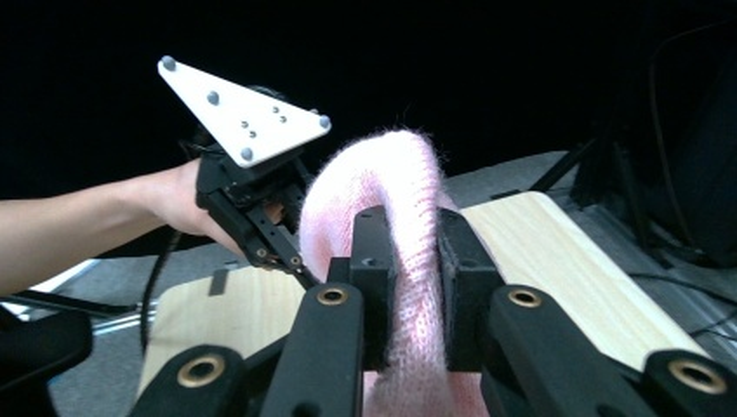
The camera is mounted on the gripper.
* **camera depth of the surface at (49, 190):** 104.2 centimetres
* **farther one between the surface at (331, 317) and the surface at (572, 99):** The surface at (572, 99)
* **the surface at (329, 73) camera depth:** 104.8 centimetres
